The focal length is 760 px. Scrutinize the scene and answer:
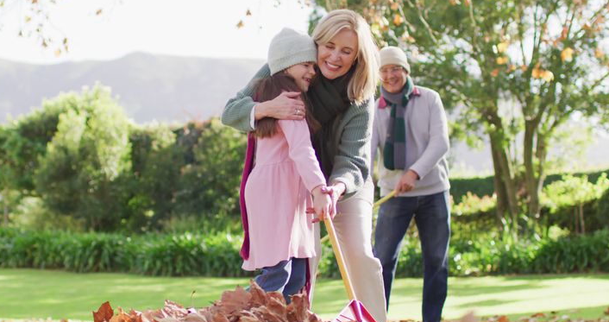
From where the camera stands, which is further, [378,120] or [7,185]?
[7,185]

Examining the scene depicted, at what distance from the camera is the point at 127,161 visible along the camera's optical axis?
16.7 metres

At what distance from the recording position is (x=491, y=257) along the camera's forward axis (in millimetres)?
11425

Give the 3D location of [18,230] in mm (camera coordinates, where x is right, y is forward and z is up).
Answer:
(-5636, 14682, -1376)

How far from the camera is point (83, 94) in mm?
21083

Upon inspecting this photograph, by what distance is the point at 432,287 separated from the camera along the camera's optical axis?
498 centimetres

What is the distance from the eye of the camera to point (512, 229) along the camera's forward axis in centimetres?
1394

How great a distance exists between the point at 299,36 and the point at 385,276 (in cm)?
192

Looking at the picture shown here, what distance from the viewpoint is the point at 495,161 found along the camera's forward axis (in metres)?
17.2

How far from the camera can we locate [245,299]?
317 centimetres

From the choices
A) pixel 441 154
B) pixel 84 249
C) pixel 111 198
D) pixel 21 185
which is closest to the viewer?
pixel 441 154

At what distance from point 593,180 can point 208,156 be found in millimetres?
11763

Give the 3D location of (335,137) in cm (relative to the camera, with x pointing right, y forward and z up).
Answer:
(16, 394, 12)

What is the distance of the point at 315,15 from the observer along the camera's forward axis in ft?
54.4

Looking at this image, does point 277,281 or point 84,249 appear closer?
point 277,281

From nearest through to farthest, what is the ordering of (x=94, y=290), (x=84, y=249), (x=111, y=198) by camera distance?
(x=94, y=290), (x=84, y=249), (x=111, y=198)

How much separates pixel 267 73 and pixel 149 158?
1306cm

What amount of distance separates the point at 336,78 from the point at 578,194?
12377mm

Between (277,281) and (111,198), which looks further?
(111,198)

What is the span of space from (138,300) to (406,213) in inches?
179

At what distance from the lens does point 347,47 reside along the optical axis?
12.5ft

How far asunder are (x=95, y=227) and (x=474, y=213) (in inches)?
321

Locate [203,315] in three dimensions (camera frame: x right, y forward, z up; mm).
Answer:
(-421, 3118, -642)
